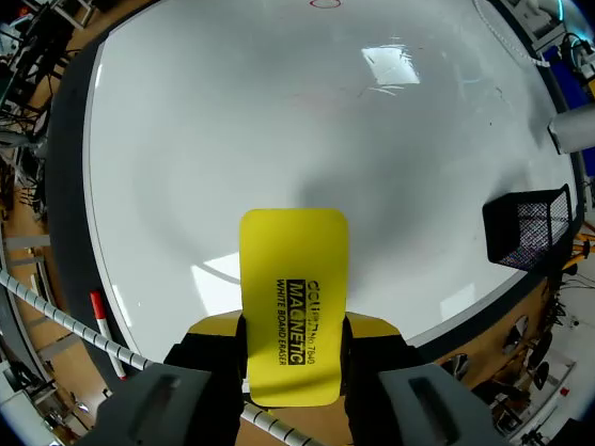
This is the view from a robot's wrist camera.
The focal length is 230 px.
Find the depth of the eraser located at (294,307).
0.090m
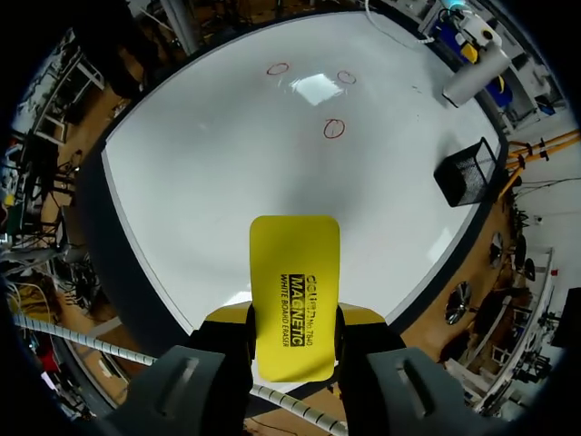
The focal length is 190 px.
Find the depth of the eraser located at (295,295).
0.089m
